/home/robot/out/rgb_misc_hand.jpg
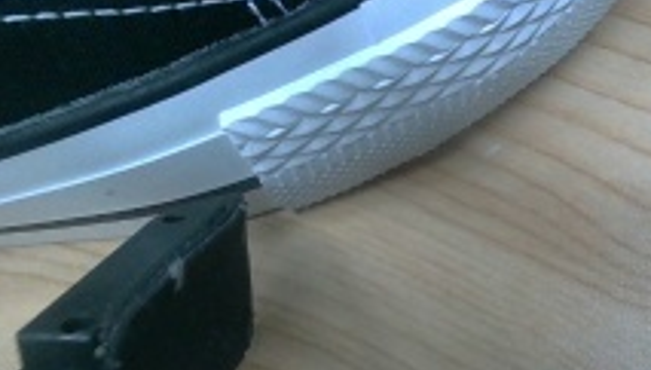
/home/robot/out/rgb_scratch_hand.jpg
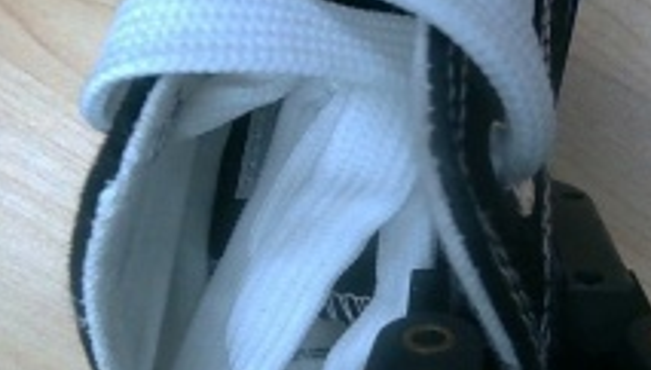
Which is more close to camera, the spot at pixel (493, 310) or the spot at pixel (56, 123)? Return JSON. {"estimate": "spot at pixel (493, 310)"}
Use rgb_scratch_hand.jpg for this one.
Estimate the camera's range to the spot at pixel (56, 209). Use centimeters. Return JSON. {"estimate_cm": 16.1}
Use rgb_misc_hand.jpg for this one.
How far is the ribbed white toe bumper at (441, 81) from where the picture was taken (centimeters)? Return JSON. {"estimate_cm": 9.3}
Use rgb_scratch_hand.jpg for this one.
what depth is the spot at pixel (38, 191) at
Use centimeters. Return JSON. {"estimate_cm": 16.2}
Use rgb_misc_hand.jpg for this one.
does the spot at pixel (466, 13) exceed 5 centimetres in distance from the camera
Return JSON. {"estimate": true}
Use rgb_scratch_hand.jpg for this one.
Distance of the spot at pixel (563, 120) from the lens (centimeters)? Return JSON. {"estimate_cm": 14.2}
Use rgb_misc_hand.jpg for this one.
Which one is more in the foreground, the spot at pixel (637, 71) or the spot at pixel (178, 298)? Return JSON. {"estimate": "spot at pixel (178, 298)"}
